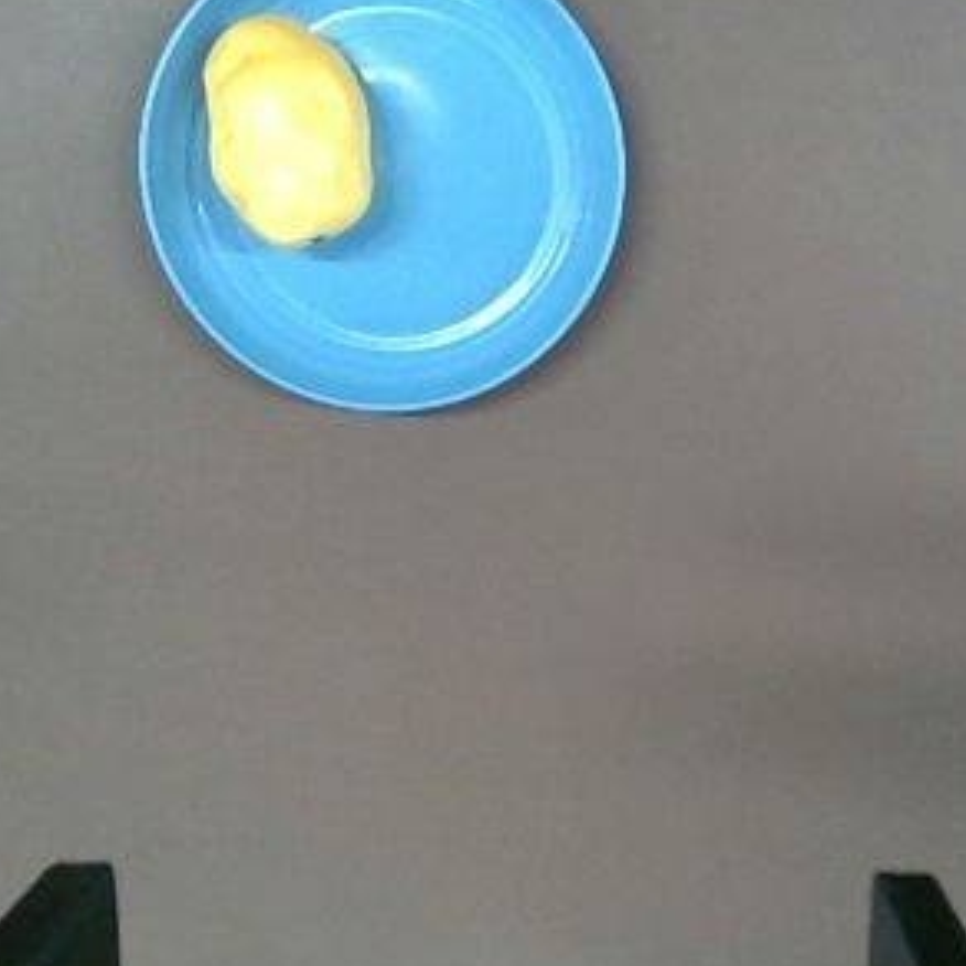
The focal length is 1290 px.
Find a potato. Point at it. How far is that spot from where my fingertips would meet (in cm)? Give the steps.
Where the fingertips would meet: pixel (506, 901), depth ≈ 16.4 cm
Potato: pixel (289, 133), depth ≈ 49.6 cm
Forward = object depth − fingertip depth = 49.6 − 16.4 = 33.2 cm
Right of the fingertips ≈ -10.6 cm
Down from the fingertips ≈ -17.7 cm
Straight-line distance = √(forward² + right² + down²) = √(33.2² + (-10.6)² + (-17.7)²) = 39.1 cm
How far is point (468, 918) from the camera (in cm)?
61.6
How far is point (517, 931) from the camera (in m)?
0.618
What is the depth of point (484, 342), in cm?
55.3
